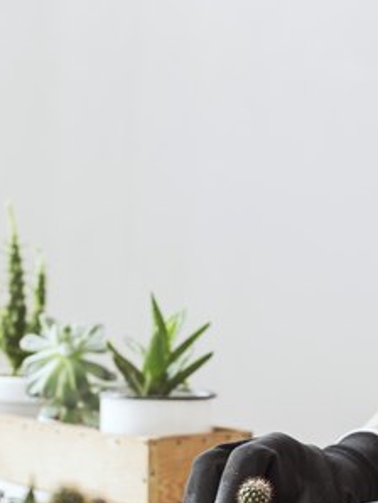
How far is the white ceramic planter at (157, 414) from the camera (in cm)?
189.3
